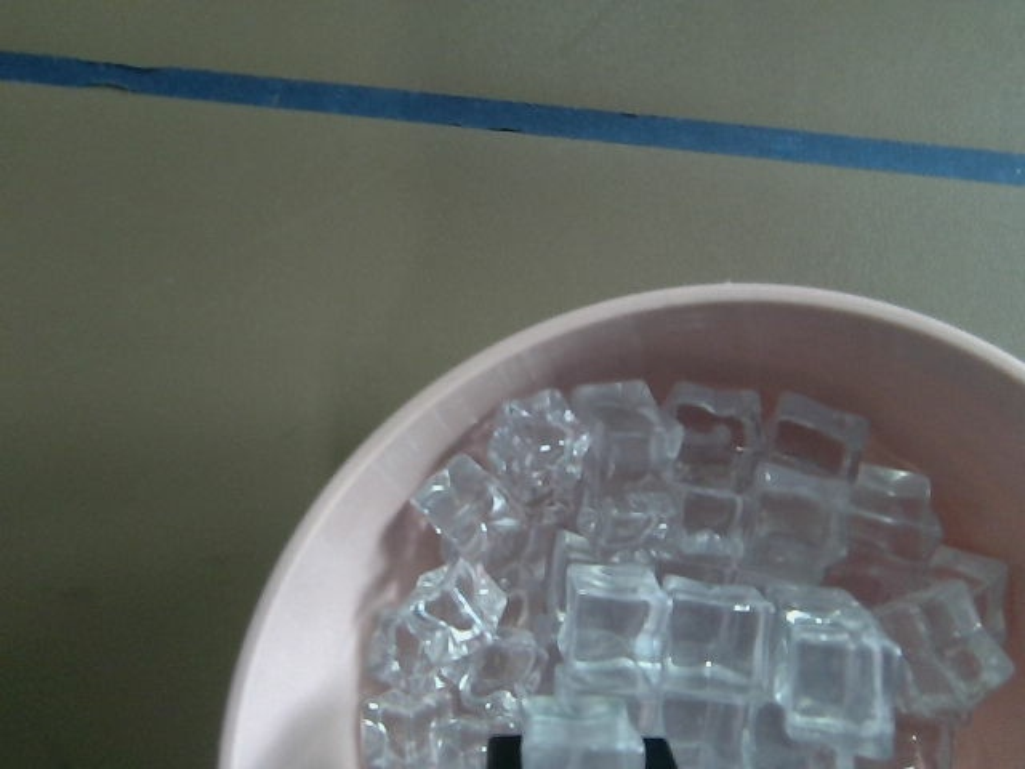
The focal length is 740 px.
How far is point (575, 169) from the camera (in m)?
0.241
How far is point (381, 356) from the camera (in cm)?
24.2
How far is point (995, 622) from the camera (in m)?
0.184
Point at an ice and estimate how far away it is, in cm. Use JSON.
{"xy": [585, 732], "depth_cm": 14.9}
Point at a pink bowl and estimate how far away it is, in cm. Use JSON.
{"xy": [940, 393], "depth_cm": 16.1}
